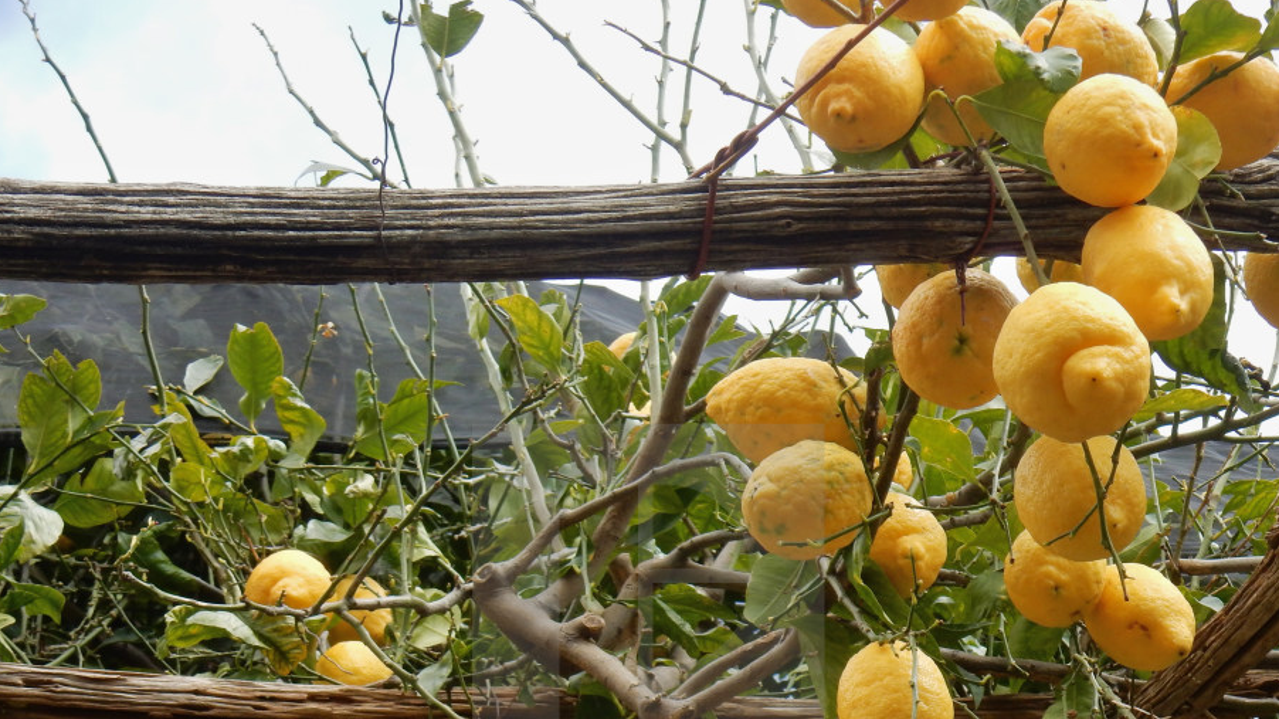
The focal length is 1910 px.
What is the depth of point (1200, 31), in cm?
107.5
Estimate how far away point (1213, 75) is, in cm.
109.1
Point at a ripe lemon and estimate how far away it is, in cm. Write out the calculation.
Location: (1071, 362)
Edge pixels: (1010, 314), (1137, 409)
Apparent span = √((1137 − 1010)² + (409 − 314)²) = 159 px
Physical span ≈ 7.6 cm
Depth = focal length × physical span ÷ apparent span = 1910 × 7.6 ÷ 159 = 91.3 cm
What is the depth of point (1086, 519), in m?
1.02
